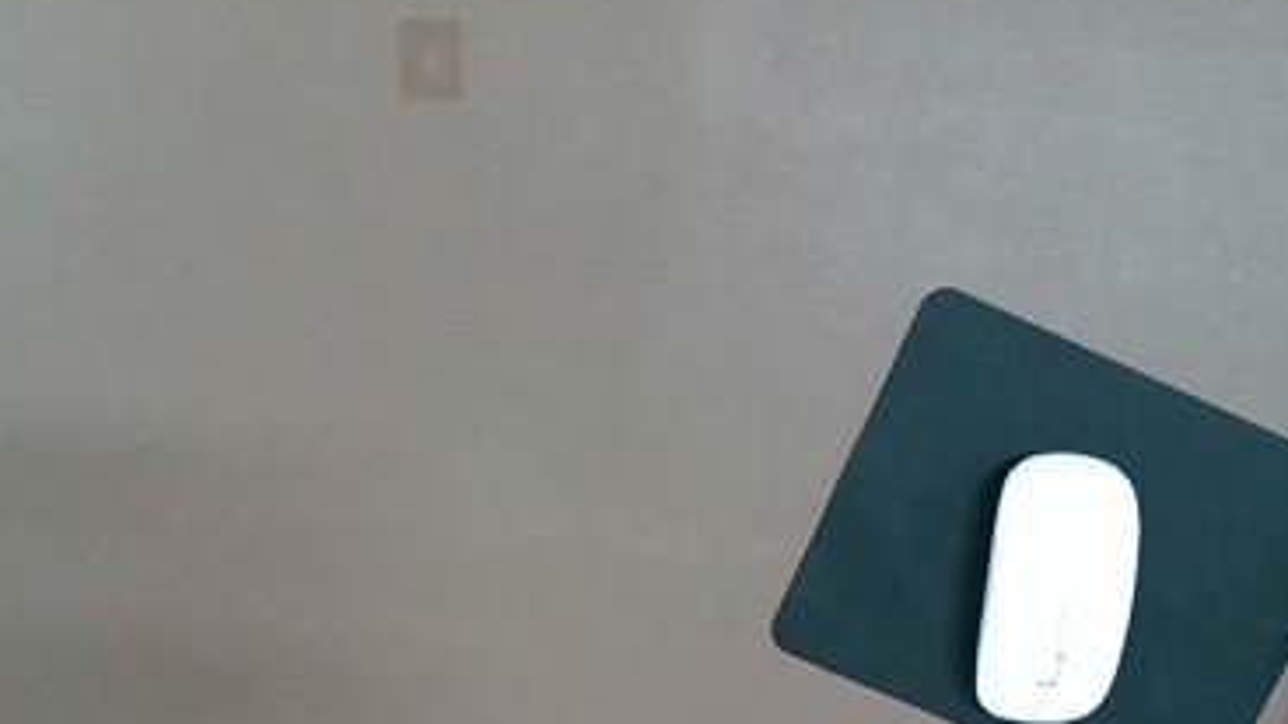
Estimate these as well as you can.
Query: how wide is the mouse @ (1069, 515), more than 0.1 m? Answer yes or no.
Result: No
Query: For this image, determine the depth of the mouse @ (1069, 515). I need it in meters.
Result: 0.537 m
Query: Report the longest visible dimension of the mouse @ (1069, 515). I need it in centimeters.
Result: 11.1 cm
